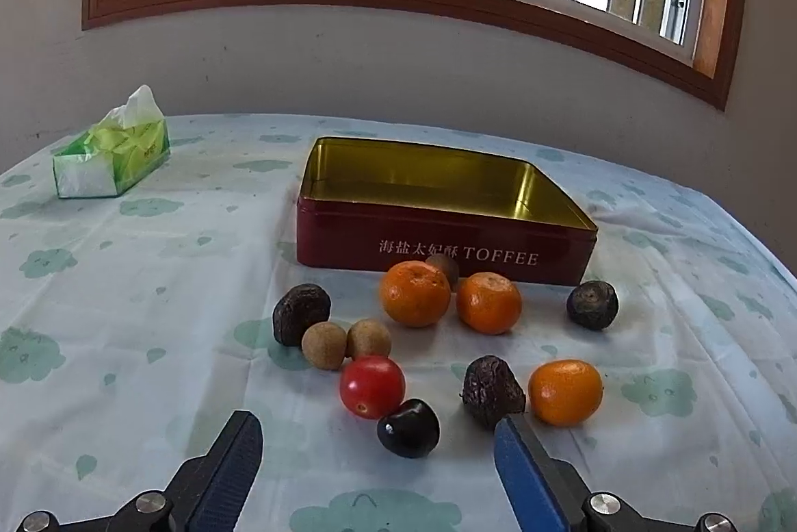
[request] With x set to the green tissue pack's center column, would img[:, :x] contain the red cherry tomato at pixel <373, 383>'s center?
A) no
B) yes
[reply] A) no
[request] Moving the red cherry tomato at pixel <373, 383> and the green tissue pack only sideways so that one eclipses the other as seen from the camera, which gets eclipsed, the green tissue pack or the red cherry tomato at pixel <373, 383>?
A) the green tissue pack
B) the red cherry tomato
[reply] A) the green tissue pack
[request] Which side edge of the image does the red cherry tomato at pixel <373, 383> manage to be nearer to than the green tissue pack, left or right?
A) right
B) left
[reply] A) right
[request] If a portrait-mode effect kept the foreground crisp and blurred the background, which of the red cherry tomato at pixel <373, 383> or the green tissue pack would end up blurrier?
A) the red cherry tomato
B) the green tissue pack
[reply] B) the green tissue pack
